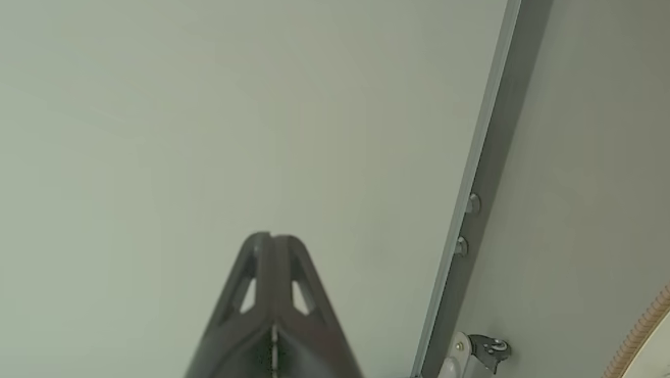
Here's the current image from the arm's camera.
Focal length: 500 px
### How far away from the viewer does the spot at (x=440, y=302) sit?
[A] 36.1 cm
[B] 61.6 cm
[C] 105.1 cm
[C] 105.1 cm

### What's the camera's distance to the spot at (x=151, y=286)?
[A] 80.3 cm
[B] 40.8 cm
[A] 80.3 cm

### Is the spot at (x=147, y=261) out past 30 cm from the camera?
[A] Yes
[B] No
[A] Yes

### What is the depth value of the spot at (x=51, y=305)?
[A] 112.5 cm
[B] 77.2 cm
[B] 77.2 cm

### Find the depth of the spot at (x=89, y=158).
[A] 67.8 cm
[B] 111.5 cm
[A] 67.8 cm

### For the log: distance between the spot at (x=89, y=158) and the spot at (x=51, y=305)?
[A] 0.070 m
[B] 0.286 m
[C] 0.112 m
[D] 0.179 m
[B] 0.286 m

